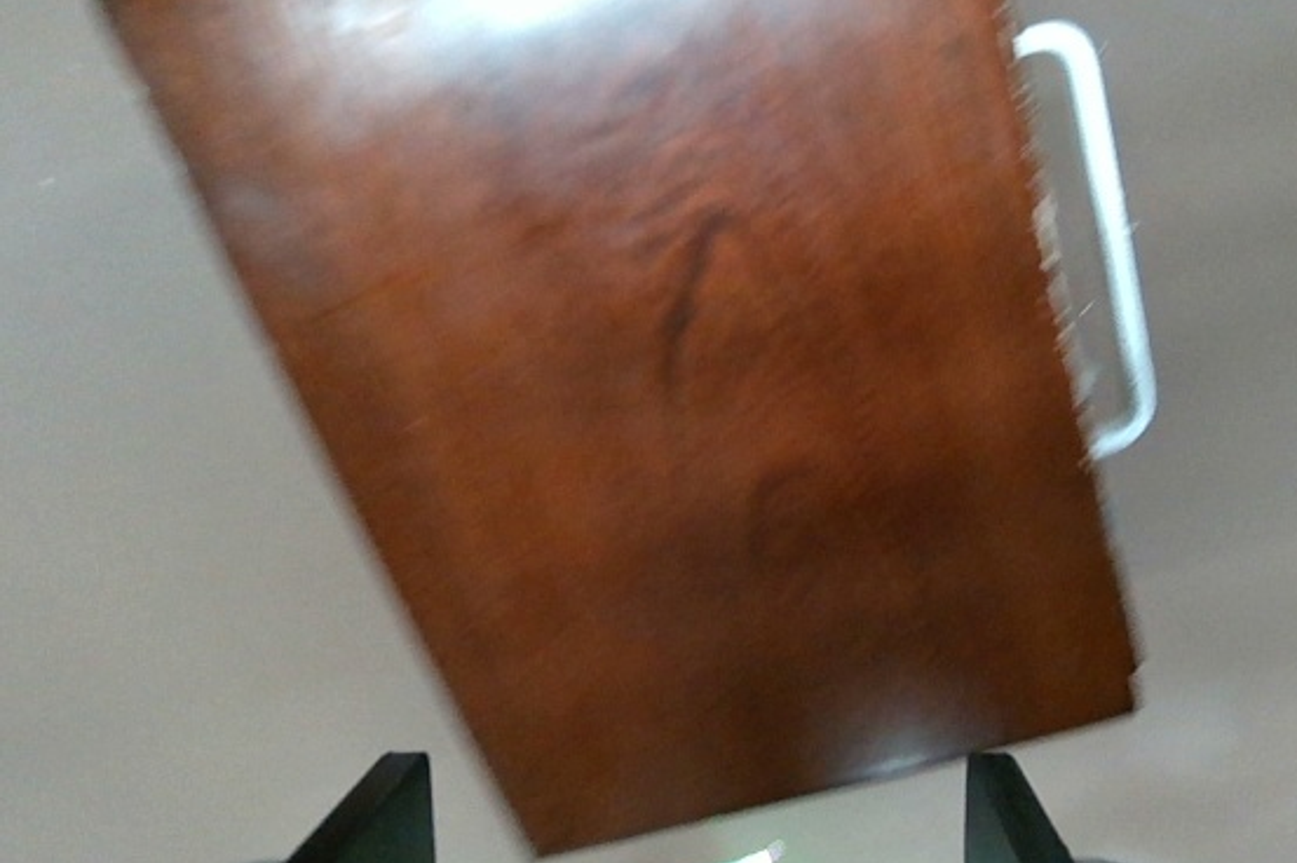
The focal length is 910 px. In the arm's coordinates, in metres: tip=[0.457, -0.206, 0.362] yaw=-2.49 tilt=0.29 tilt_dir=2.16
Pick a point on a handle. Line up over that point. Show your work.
Handle: at (1056, 36)
Spot straight below the gripper: (735, 447)
Offset right in the picture ≈ 0.154 m
Offset up in the picture ≈ 0.134 m
Picture right, in the arm's axes = (cos(yaw), sin(yaw)) = (cos(-2.49), sin(-2.49)) = (-0.795, -0.606)
Picture up, in the arm's axes = (-sin(yaw), cos(yaw)) = (0.606, -0.795)
Move = offset right × picture right + offset up × picture up = 0.154 × (-0.795, -0.606) + 0.134 × (0.606, -0.795) = (-0.041, -0.200) m
Target = tip + move = (0.457, -0.206) + (-0.041, -0.200) = (0.416, -0.406) m
Length of the move = √((-0.041)² + (-0.200)²) = 0.204 m
Lined up before moving (within 0.02 m)? 0.204 ≥ 0.02, so no
